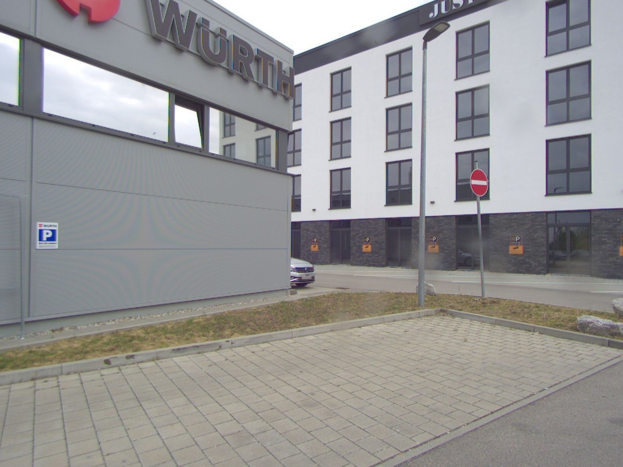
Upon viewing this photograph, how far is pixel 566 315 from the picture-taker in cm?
696

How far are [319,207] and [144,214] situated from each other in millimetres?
19419

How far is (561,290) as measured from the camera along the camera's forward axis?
11.7 meters

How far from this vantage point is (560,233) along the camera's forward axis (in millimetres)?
18370

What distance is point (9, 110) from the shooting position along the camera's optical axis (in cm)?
553

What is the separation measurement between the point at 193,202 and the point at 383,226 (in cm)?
1679

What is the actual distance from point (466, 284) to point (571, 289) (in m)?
2.92

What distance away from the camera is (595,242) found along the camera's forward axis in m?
17.4

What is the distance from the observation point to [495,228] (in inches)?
777

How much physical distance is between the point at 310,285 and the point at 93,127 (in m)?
8.19

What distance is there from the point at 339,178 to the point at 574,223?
13.0m

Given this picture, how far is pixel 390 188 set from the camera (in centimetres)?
2361

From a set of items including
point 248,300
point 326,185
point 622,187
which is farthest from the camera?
point 326,185

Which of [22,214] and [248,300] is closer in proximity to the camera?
[22,214]

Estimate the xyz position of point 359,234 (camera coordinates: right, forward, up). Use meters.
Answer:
(3.01, 24.37, -0.05)

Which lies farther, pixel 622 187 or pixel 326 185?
pixel 326 185

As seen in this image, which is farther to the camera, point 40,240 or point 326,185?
point 326,185

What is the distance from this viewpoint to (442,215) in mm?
21319

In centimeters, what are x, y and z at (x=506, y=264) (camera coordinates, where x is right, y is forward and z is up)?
(964, 1940, -149)

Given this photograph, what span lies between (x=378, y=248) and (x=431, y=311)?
15.8m

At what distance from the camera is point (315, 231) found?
86.7 ft

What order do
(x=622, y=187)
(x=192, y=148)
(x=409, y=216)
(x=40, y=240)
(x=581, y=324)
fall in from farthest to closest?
(x=409, y=216)
(x=622, y=187)
(x=192, y=148)
(x=581, y=324)
(x=40, y=240)

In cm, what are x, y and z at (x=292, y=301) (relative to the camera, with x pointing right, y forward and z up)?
(-43, 861, -147)
